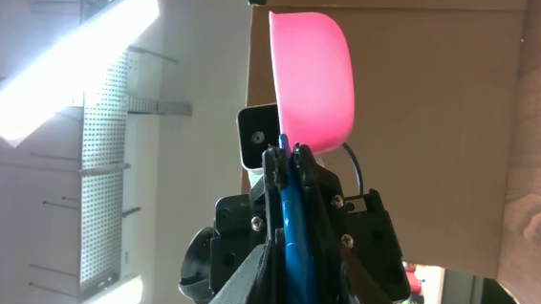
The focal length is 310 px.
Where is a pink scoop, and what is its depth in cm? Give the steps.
Pixel: (311, 57)
Endpoints: (305, 12), (322, 152)
Span in pixels = sqrt((322 - 305)^2 + (152 - 12)^2) = 141 px
Physical span ≈ 6.2 cm
Depth = focal length * physical span / span in pixels = 310 * 6.2 / 141 = 13.6 cm
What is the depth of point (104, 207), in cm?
208.3
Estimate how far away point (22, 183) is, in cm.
202.1
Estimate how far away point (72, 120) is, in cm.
189.0
